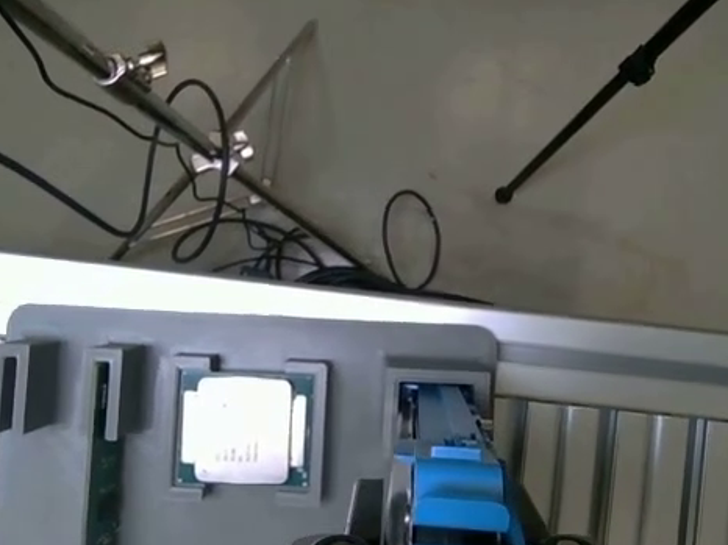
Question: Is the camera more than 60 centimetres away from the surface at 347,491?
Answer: no

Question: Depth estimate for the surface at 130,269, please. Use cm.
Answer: 27.1 centimetres

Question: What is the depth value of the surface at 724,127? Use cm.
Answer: 110.5 centimetres

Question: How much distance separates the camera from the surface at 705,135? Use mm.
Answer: 1105 millimetres

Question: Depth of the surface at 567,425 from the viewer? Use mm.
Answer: 265 millimetres

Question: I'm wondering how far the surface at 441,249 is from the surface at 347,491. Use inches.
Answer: 34.1 inches

